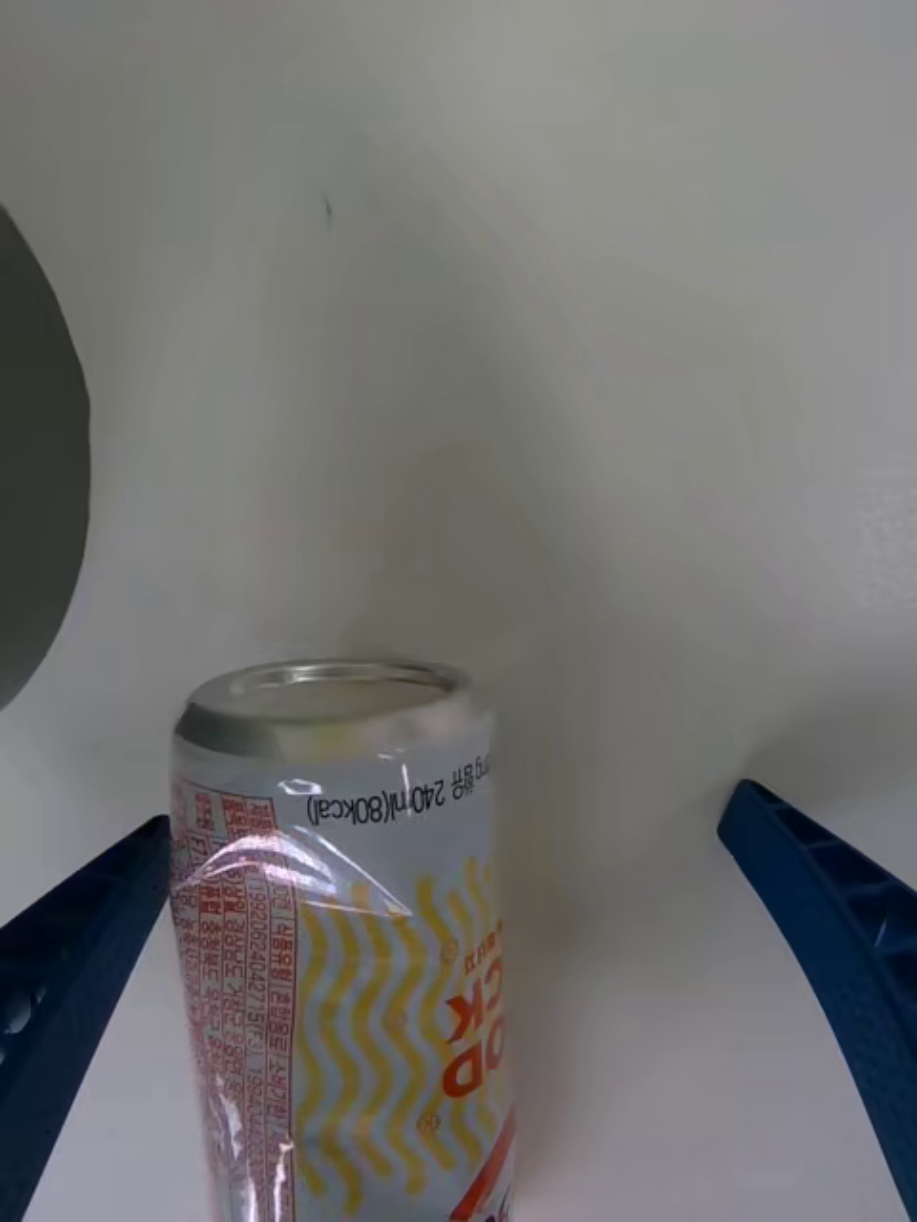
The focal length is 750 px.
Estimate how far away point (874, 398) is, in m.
0.12
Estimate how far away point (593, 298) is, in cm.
13.1
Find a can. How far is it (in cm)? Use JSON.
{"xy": [339, 927], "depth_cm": 10.7}
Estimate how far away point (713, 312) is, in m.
0.13
